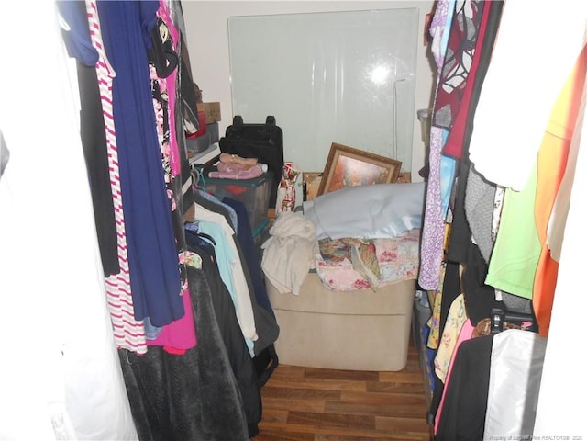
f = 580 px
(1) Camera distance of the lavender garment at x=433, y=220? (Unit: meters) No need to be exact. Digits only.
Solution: 2.1
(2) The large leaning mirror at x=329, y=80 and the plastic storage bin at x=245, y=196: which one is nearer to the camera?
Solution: plastic storage bin
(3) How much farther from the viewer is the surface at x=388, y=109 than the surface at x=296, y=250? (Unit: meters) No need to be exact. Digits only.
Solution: 0.5
